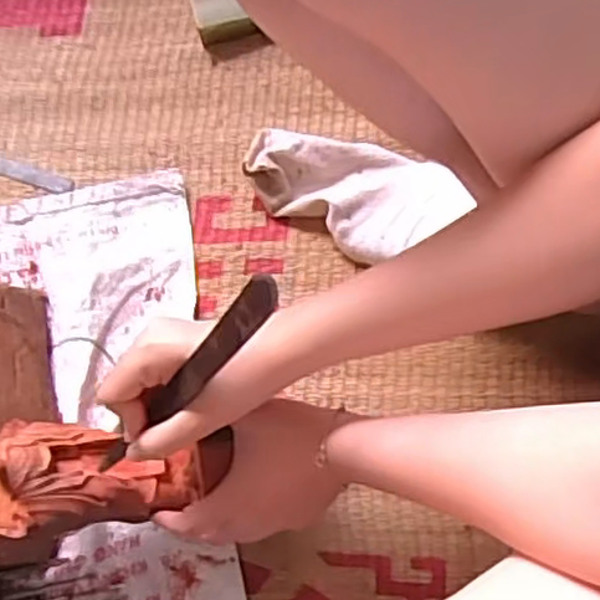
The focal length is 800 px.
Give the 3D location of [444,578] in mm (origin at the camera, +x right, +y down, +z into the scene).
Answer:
(105, 202, 560)

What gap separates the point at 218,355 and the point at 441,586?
263 mm

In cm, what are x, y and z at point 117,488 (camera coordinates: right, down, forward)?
(-11.7, 12.1, 50.3)

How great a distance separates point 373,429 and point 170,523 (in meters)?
0.156

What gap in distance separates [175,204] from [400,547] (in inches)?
12.63

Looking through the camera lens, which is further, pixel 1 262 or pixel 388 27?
pixel 1 262

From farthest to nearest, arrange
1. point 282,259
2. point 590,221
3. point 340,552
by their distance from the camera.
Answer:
point 282,259
point 340,552
point 590,221

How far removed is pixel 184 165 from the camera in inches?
26.21

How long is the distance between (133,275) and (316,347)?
0.242 m

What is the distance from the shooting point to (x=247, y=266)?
0.637 metres

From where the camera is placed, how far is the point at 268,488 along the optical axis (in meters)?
0.496

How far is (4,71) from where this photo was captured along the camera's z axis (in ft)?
2.276

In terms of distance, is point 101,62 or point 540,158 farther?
point 101,62

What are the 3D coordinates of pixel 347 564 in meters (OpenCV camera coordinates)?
(0.035, 0.194, 0.568)

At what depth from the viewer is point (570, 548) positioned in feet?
1.010

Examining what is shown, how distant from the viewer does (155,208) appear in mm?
652

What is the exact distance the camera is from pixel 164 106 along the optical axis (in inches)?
27.02

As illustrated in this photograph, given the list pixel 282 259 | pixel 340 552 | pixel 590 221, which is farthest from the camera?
pixel 282 259

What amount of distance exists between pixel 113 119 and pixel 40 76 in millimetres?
73

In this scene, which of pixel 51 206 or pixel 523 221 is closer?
pixel 523 221

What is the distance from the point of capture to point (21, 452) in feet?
1.617

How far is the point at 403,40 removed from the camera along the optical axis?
14.62 inches

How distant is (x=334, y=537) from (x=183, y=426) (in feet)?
0.608
